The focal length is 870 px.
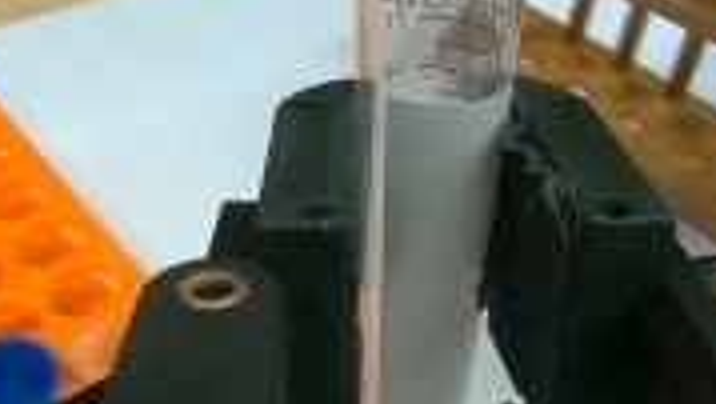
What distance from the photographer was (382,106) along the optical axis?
0.274 feet

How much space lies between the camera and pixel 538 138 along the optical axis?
0.286 ft

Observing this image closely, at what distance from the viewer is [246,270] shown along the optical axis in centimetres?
7.2

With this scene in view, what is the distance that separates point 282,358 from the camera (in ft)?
0.209

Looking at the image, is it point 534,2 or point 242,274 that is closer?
point 242,274

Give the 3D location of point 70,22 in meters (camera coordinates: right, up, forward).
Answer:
(-0.144, 0.090, 0.425)

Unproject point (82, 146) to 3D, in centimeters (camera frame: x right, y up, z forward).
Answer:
(-11.4, 2.3, 35.5)

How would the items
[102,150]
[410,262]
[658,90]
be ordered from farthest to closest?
[658,90]
[102,150]
[410,262]

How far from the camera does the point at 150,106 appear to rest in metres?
0.380

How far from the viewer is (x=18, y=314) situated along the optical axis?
22.8 cm

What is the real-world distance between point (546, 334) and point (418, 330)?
0.021 metres

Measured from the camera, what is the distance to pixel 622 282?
0.075 meters

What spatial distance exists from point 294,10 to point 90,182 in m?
0.166

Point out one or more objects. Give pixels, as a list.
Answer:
- clear plastic tube (442, 142)

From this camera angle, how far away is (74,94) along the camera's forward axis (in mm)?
380

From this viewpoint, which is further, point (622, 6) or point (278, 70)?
point (622, 6)

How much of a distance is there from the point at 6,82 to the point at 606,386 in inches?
14.11
